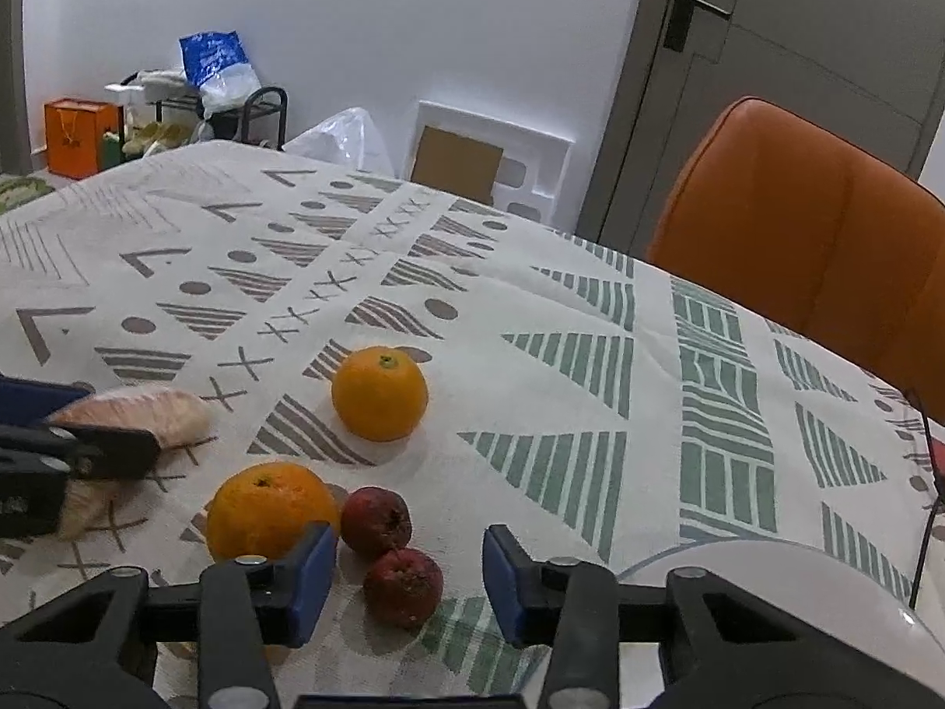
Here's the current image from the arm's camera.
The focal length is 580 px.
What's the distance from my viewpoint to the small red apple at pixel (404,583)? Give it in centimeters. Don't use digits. Seventeen centimetres
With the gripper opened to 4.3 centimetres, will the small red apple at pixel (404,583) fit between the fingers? Yes
